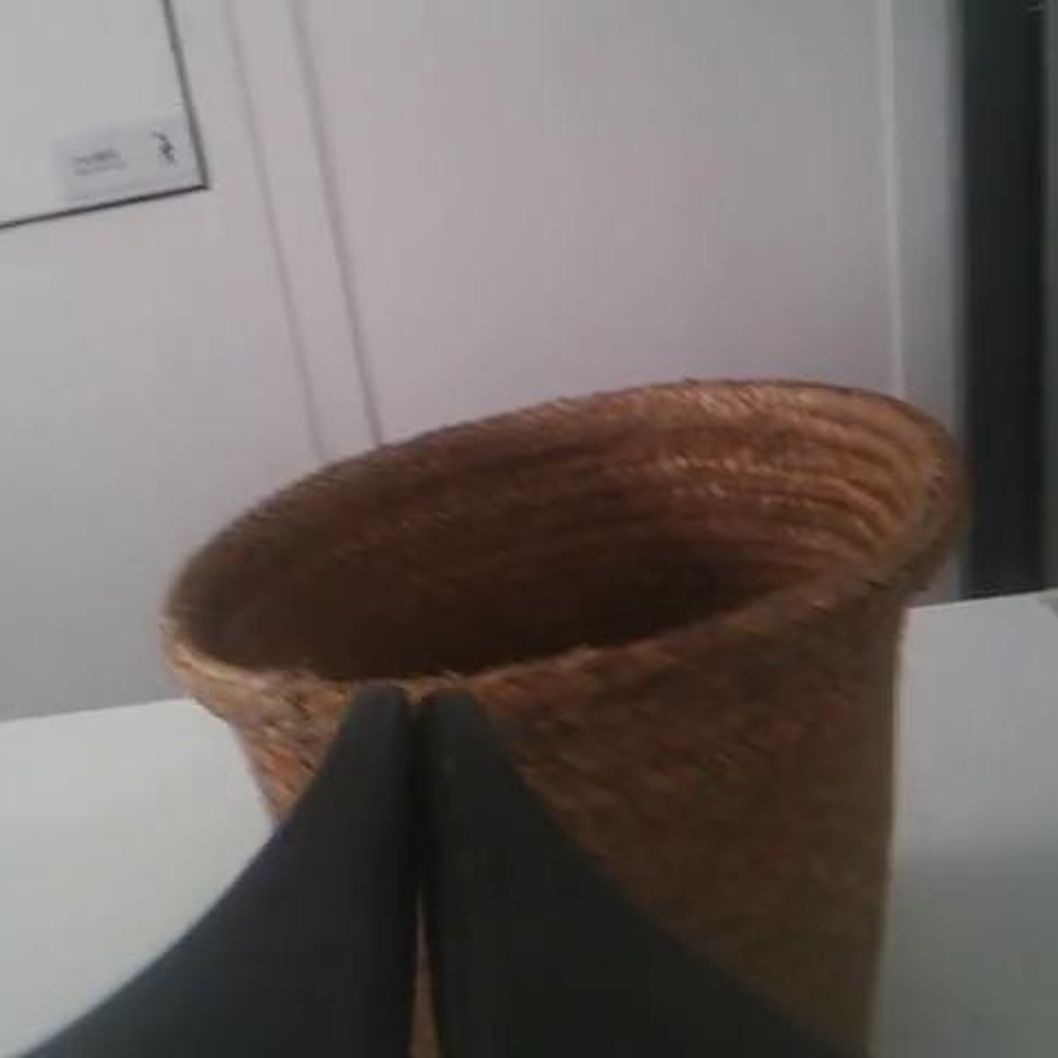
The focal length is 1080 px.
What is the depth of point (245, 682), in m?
0.282
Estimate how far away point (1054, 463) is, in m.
1.116
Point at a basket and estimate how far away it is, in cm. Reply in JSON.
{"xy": [664, 578], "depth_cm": 47.6}
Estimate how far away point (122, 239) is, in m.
1.154
